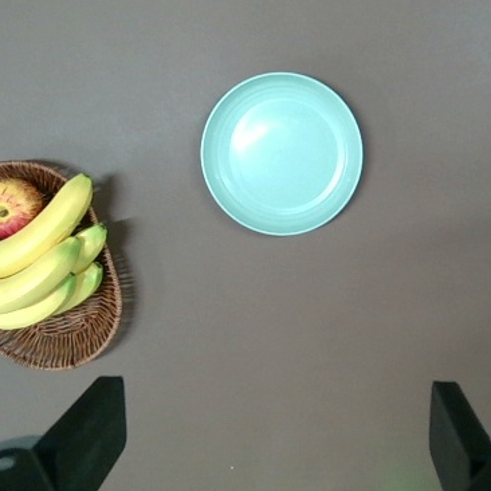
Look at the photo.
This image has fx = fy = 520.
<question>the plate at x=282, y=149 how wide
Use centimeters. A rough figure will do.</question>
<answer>20 cm.</answer>
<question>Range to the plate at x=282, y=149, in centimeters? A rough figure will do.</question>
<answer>66 cm.</answer>
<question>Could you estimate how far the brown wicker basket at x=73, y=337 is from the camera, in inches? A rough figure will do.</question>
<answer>27 in.</answer>
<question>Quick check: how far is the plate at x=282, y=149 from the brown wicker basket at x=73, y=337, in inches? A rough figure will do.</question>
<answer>15 in.</answer>
